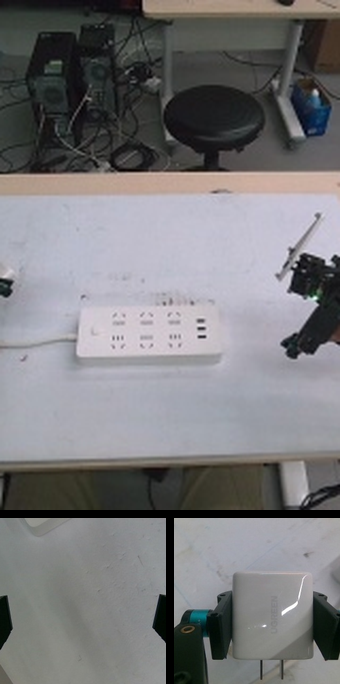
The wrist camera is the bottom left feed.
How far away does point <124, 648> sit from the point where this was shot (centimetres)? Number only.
21.4
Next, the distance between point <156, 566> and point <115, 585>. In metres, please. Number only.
0.060
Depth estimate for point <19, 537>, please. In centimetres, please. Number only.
18.5
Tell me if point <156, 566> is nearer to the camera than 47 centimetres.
yes
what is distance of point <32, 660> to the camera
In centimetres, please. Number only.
19.9
